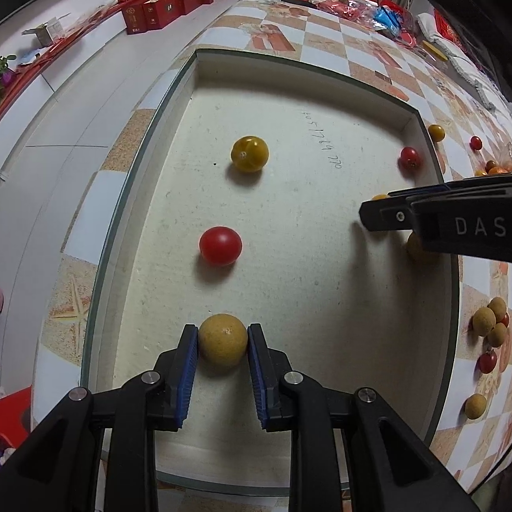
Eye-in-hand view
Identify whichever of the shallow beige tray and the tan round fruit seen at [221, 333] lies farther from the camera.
shallow beige tray
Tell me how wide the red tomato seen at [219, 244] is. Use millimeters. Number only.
22
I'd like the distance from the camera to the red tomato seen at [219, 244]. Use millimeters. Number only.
119
